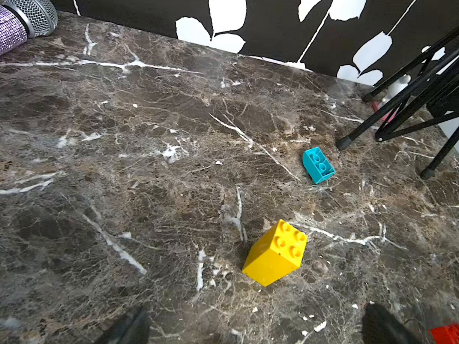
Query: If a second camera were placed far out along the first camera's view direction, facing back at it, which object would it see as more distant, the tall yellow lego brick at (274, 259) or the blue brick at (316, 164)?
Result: the tall yellow lego brick
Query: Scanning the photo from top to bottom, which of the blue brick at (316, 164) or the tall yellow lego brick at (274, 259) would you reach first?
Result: the blue brick
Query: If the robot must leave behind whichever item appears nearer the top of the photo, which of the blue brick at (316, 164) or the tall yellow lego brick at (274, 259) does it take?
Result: the tall yellow lego brick
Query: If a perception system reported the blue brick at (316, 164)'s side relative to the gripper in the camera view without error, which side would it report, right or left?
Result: right
